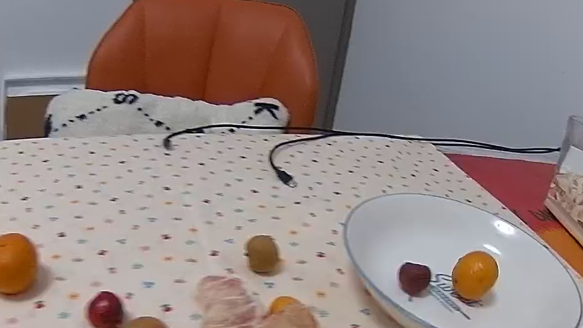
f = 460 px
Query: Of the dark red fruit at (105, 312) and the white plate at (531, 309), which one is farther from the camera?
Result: the white plate
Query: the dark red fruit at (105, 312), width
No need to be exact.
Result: 23 mm
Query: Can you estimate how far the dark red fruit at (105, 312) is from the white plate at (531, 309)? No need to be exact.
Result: 326 mm
